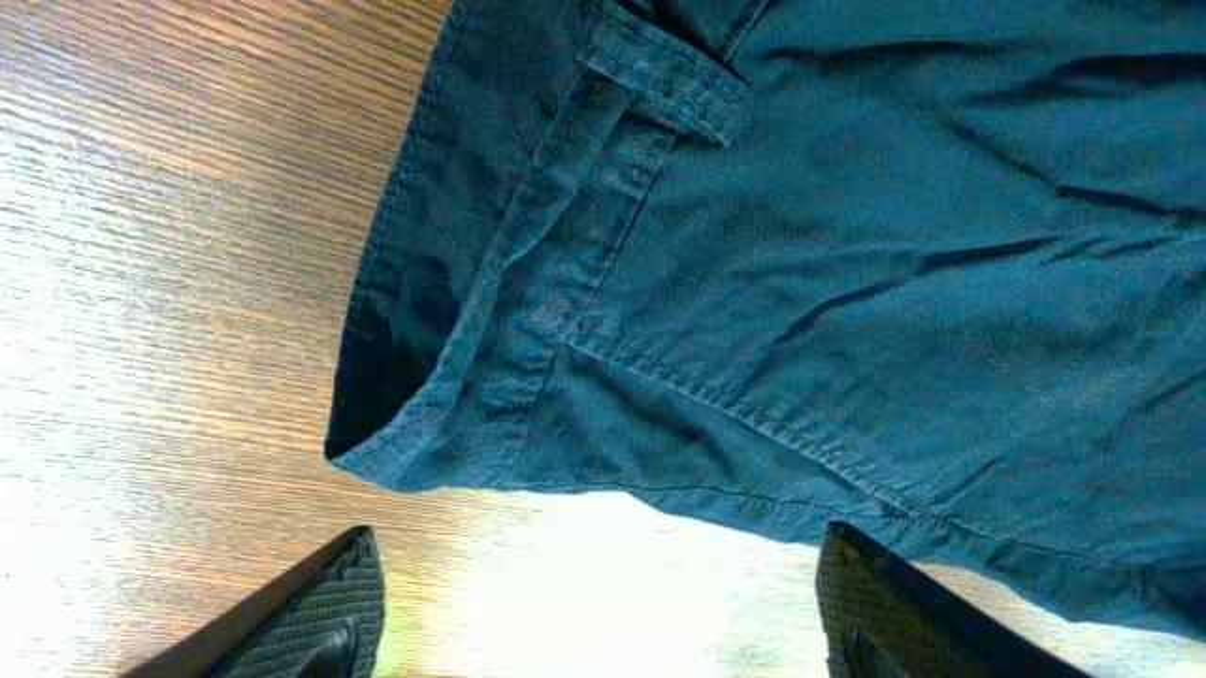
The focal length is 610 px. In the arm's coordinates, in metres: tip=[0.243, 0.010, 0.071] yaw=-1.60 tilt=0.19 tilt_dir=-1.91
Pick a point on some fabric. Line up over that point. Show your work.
Fabric: at (781, 289)
Where the gripper would land: (559, 367)
Error right in the image ≈ 0.058 m
Error up in the image ≈ 0.013 m
Image right, in the arm's axes = (cos(yaw), sin(yaw)) = (cos(-1.60), sin(-1.60)) = (-0.029, -1.000)
Image up, in the arm's axes = (-sin(yaw), cos(yaw)) = (1.000, -0.029)
Move = error right × image right + error up × image up = 0.058 × (-0.029, -1.000) + 0.013 × (1.000, -0.029) = (0.011, -0.058) m
Goal = tip + move = (0.243, 0.010) + (0.011, -0.058) = (0.254, -0.048) m
Distance to move = √(0.011² + (-0.058)²) = 0.059 m
Lined up before moving (within 0.02 m)? 0.059 ≥ 0.02, so no
